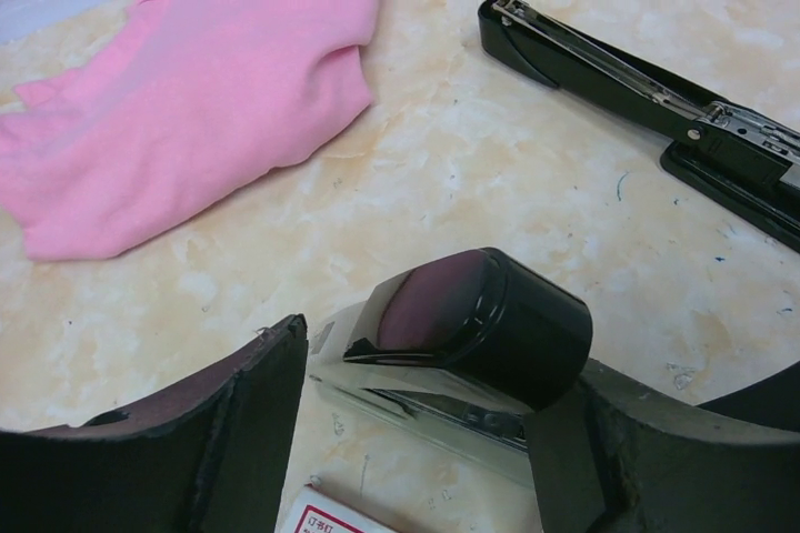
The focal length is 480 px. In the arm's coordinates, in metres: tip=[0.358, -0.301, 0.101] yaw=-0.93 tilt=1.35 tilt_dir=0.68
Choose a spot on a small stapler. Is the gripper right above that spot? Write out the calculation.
Small stapler: at (792, 185)
Going straight down, the gripper lands at: (409, 328)
Offset right in the image ≈ 0.164 m
Offset up in the image ≈ 0.080 m
Image right, in the arm's axes = (cos(yaw), sin(yaw)) = (cos(-0.93), sin(-0.93)) = (0.598, -0.802)
Image up, in the arm's axes = (-sin(yaw), cos(yaw)) = (0.802, 0.598)
Move = offset right × image right + offset up × image up = 0.164 × (0.598, -0.802) + 0.080 × (0.802, 0.598) = (0.162, -0.084) m
Target = tip + move = (0.358, -0.301) + (0.162, -0.084) = (0.520, -0.385) m
Distance to move = √(0.162² + (-0.084)²) = 0.182 m
Lined up (within 0.02 m)? 0.182 ≥ 0.02, so no
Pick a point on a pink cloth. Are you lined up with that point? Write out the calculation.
Pink cloth: at (220, 88)
Going straight down, the gripper lands at: (409, 328)
Offset right in the image ≈ -0.110 m
Offset up in the image ≈ 0.155 m
Image right, in the arm's axes = (cos(yaw), sin(yaw)) = (cos(-0.93), sin(-0.93)) = (0.598, -0.802)
Image up, in the arm's axes = (-sin(yaw), cos(yaw)) = (0.802, 0.598)
Move = offset right × image right + offset up × image up = -0.110 × (0.598, -0.802) + 0.155 × (0.802, 0.598) = (0.059, 0.181) m
Target = tip + move = (0.358, -0.301) + (0.059, 0.181) = (0.417, -0.120) m
Distance to move = √(0.059² + 0.181²) = 0.190 m
Lined up (within 0.02 m)? 0.190 ≥ 0.02, so no
